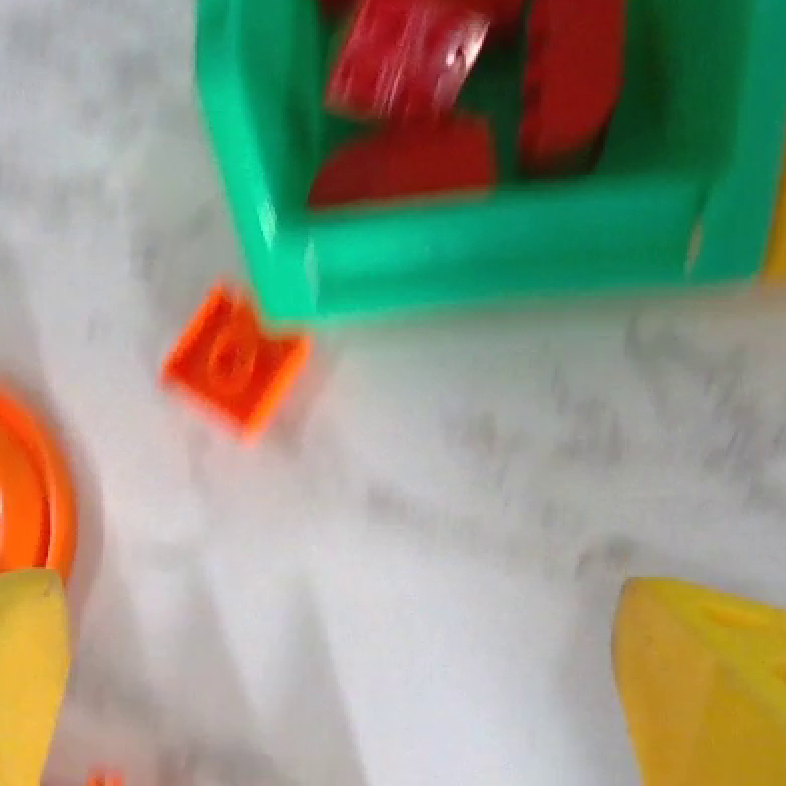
[INFO] the small orange square at (238, 356) from gripper fingertips: 130 mm
[INFO] Wrist camera up/down from the gripper's centerline toward the green bin at (479, 43): up
[INFO] tool tip to the green bin at (479, 43) along axis: 133 mm
[INFO] the green bin at (479, 43) left-right relation to gripper: right
